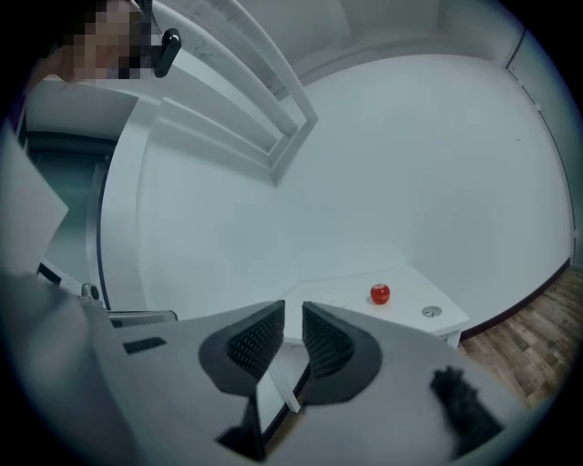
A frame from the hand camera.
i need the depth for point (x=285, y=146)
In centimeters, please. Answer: 110.5 centimeters
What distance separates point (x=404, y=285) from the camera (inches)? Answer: 20.4 inches
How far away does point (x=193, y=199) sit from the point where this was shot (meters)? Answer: 0.514 meters
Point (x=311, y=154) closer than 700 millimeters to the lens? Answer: Nope
